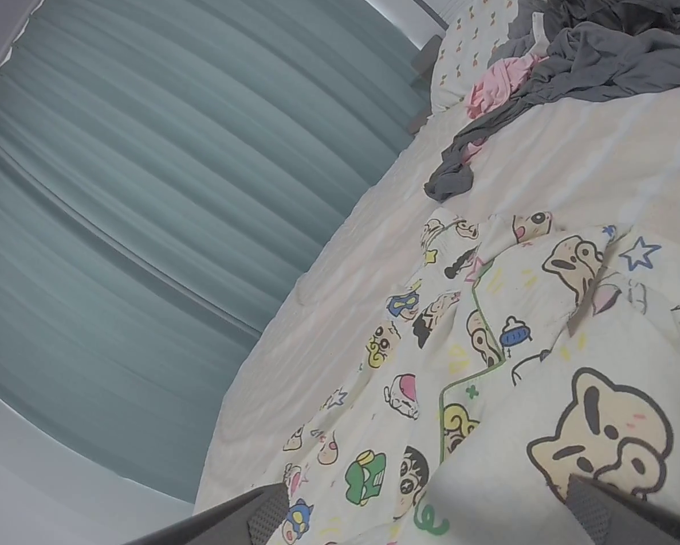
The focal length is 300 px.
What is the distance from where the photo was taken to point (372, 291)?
0.457 metres

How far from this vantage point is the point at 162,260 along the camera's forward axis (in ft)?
4.920

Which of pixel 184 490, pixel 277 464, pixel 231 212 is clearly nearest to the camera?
pixel 277 464

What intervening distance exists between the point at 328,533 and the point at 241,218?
1480 mm

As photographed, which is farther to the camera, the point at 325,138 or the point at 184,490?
the point at 184,490

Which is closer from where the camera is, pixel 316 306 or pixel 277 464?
pixel 277 464

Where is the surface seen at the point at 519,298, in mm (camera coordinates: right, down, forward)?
(107, 12, 157)

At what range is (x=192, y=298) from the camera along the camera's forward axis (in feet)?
5.111

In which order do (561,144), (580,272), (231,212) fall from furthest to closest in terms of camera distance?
(231,212) → (561,144) → (580,272)

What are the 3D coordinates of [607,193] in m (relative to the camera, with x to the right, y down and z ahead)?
(0.196, -0.073, 0.169)

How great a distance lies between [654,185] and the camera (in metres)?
0.134

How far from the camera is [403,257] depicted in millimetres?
432

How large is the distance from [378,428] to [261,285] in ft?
4.721

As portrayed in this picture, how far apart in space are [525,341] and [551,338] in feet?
0.059

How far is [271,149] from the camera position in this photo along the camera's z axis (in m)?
1.453

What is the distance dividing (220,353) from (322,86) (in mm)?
1464

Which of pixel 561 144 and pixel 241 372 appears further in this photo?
pixel 241 372

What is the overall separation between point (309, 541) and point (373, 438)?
121 mm

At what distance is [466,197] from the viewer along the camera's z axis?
38.6 cm

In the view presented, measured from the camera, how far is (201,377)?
165.5cm

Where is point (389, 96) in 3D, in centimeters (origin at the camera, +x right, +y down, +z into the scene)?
(21.4, -92.6, 148.2)

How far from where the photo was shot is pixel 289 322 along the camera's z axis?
37.38 inches

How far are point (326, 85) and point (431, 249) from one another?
4.718ft
